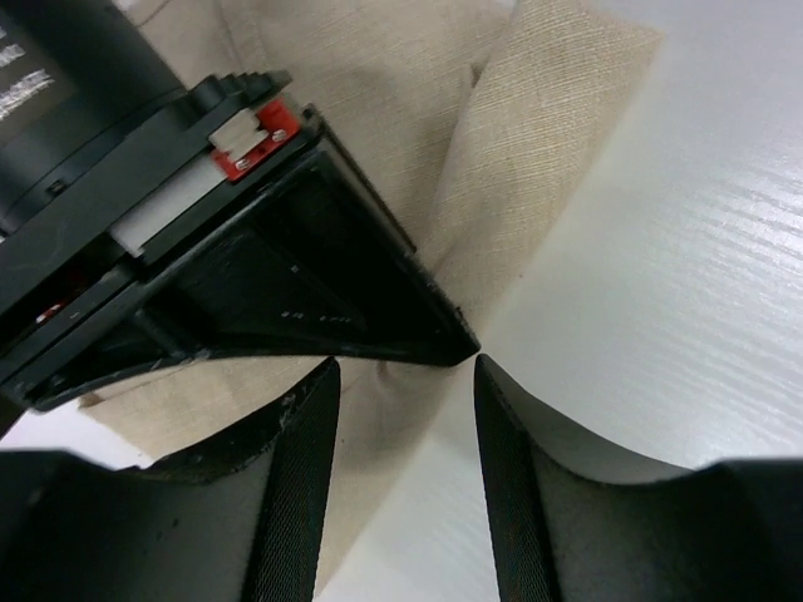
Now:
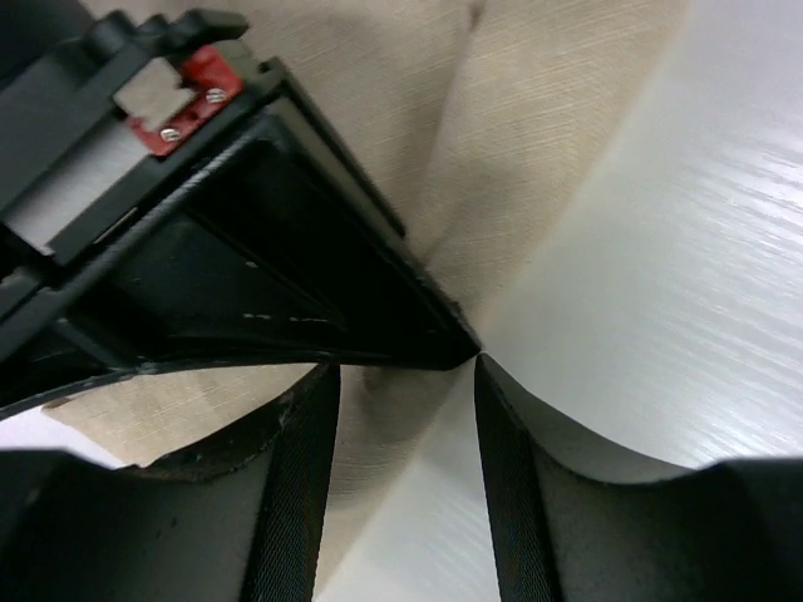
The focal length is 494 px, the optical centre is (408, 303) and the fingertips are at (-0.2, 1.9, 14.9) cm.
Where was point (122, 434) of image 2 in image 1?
[153, 430]
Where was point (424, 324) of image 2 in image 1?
[431, 325]
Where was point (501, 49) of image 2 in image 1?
[496, 102]
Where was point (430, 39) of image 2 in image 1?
[439, 90]
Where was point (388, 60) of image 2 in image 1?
[402, 107]
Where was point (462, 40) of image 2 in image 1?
[465, 93]
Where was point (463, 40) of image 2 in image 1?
[466, 93]
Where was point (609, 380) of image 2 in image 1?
[593, 381]
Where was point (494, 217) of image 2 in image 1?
[491, 236]
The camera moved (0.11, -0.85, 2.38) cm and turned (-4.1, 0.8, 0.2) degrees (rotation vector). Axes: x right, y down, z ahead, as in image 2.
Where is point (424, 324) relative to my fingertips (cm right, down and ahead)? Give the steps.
Same point in image 1: (431, 325)
Lens distortion: small
Without the rotation = (431, 325) rotated by (4.1, -0.8, -0.2) degrees = (424, 290)
Shift in y = 290 - 324 = -34 px
Pixels from centre = 290 - 303 = -13 px
Depth = (focal length × move down - pixels from centre × move ahead) / shift = (494 × (-0.85) - (-13) × 2.38) / (-34) = (-419.9 - (-30.94)) / (-34) = -388.96 / (-34) = 11.4 cm
Right of the camera = (x - centre x) × depth / focal length = (424 - 408) × 11.4 / 494 = 0.4 cm
Down from the camera = (y - centre y) × depth / focal length = (324 - 303) × 11.4 / 494 = 0.5 cm
From the fingertips = (right, down, depth) - fingertips = (0.4, 0.5, 11.4) - (-0.2, 1.9, 14.9) = (0.6, -1.4, -3.5) cm
Between the fingers? no
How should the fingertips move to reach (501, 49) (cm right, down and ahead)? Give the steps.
Same point in image 1: (496, 102)
Lens distortion: small
Without the rotation = (496, 102) rotated by (4.1, -0.8, -0.2) degrees = (491, 60)
Shift in y = 60 - 49 = 11 px
Pixels from centre = 60 - 303 = -243 px
Depth = (focal length × move down - pixels from centre × move ahead) / shift = (494 × (-0.85) - (-243) × 2.38) / 11 = (-419.9 - (-578.34)) / 11 = 158.44 / 11 = 14.4 cm
Right of the camera = (x - centre x) × depth / focal length = (501 - 408) × 14.4 / 494 = 2.7 cm
Down from the camera = (y - centre y) × depth / focal length = (49 - 303) × 14.4 / 494 = -7.4 cm
From the fingertips = (right, down, depth) - fingertips = (2.7, -7.4, 14.4) - (-0.2, 1.9, 14.9) = (2.9, -9.3, -0.5) cm
Between the fingers? no
